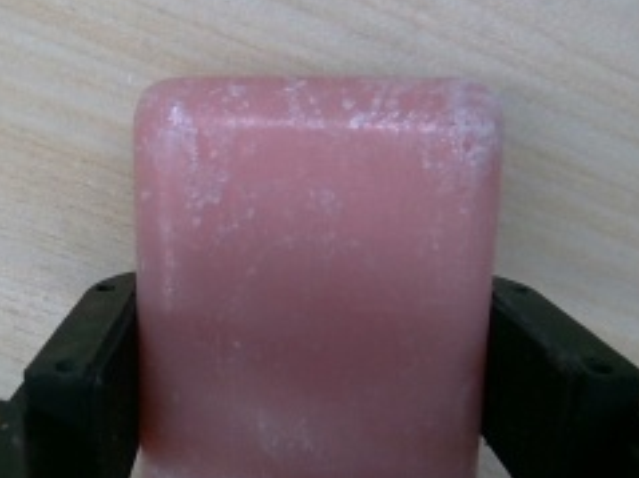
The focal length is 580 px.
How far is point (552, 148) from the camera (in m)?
0.105
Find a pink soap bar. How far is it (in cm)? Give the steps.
Position in the image: (316, 180)
Endpoints: (140, 327), (485, 327)
Size in pixels = 485 - 140 = 345 px
Physical size ~ 4.6 cm
Distance = focal length * physical size / size in pixels = 580 * 4.6 / 345 = 7.7 cm
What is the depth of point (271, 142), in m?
0.072
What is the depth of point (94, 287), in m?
0.110
